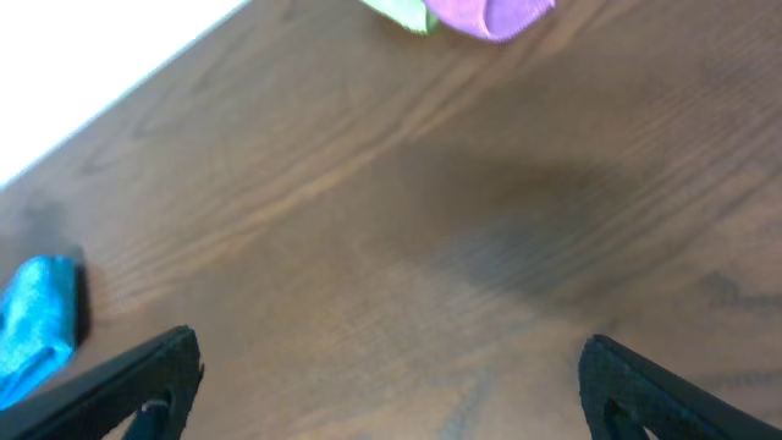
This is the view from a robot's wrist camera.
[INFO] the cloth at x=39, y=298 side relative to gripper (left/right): Left
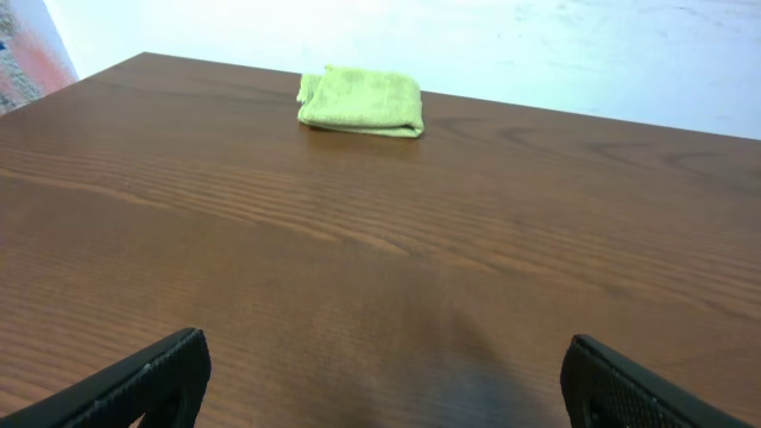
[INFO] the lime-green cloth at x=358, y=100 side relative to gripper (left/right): Left
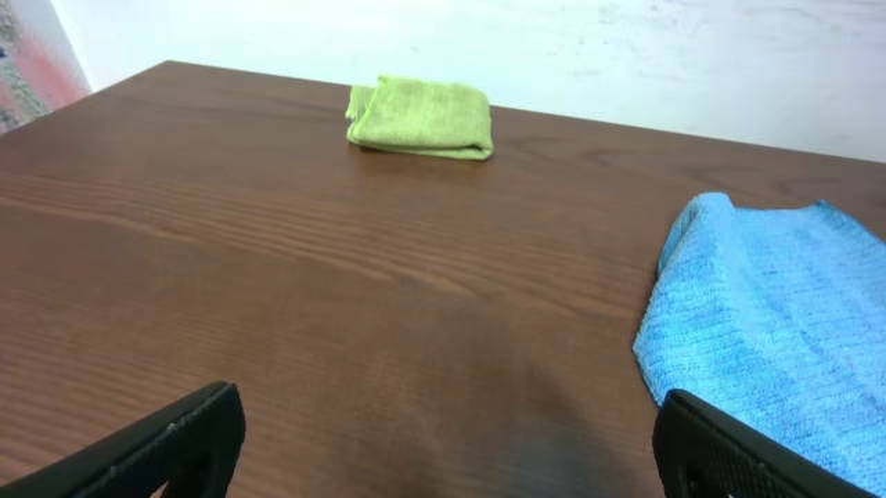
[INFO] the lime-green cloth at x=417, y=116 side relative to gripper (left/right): Left
